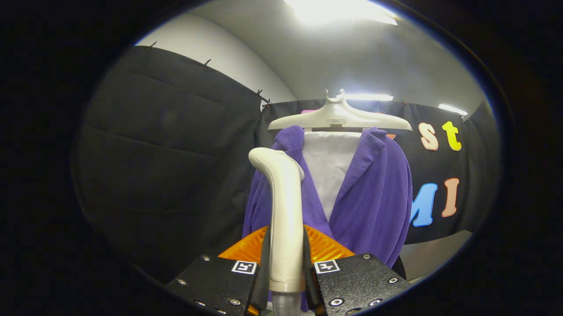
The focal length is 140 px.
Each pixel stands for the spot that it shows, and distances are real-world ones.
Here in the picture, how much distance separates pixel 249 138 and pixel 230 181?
37.9 centimetres

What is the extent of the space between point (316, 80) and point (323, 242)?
3086 mm

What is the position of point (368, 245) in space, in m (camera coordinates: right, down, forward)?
(0.140, 0.159, 0.176)

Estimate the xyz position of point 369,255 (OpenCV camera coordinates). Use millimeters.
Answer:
(52, 66, 60)

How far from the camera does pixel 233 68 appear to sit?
4.388 ft

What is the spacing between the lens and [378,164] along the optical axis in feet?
0.738

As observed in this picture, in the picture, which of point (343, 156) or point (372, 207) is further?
point (343, 156)

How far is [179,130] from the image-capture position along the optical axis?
1.894 ft

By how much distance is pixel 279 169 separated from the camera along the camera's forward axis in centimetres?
15.0

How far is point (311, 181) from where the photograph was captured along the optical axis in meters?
0.263

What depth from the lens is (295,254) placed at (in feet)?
0.296

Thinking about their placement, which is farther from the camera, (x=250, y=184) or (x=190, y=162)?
(x=250, y=184)

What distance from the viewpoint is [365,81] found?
1.955m

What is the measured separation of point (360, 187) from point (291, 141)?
167mm

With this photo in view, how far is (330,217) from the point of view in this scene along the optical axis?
0.240m

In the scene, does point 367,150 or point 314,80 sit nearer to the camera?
point 367,150

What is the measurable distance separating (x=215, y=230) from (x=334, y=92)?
10.762 feet

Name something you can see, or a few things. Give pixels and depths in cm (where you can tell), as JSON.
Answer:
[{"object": "steamer", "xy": [285, 210], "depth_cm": 12.0}, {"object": "shirt", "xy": [330, 162], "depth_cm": 27.6}, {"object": "hanger", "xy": [338, 117]}, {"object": "jacket", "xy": [374, 197], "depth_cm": 21.1}]
